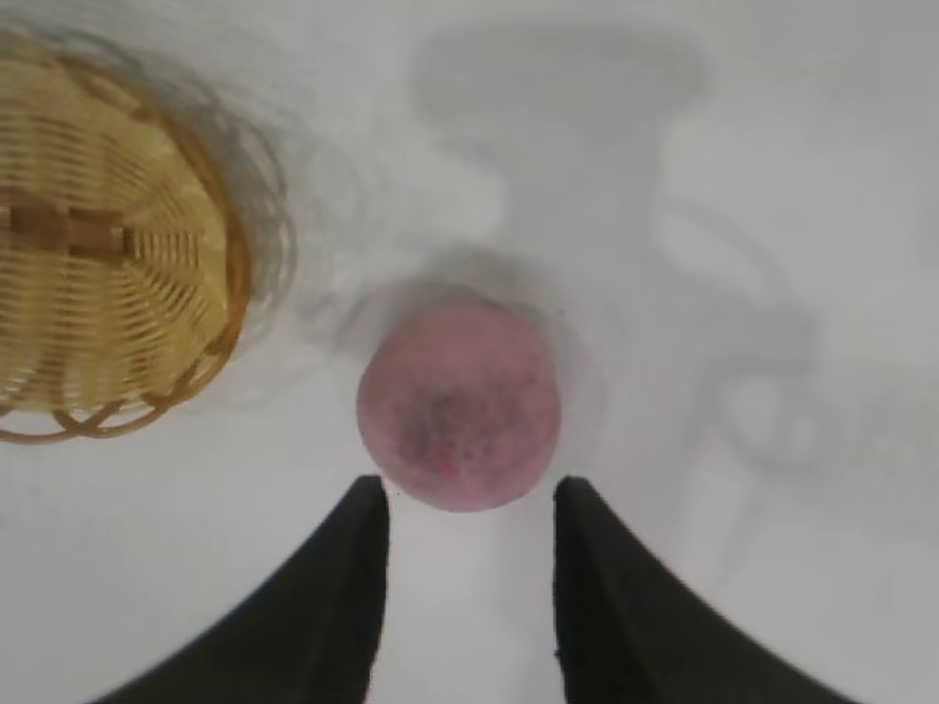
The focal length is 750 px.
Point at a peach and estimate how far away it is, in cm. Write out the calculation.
Pixel: (458, 402)
Edge pixels: (438, 305), (479, 511)
Span in the image = sqrt((479 - 438)^2 + (511 - 305)^2) = 210 px
Actual span ≈ 6.3 cm
Distance from the camera = focal length * actual span / span in the image = 750 * 6.3 / 210 = 22.5 cm
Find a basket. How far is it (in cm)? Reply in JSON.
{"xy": [103, 248], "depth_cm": 23.8}
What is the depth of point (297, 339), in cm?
24.9
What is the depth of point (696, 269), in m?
0.23
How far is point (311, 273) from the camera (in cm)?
24.2
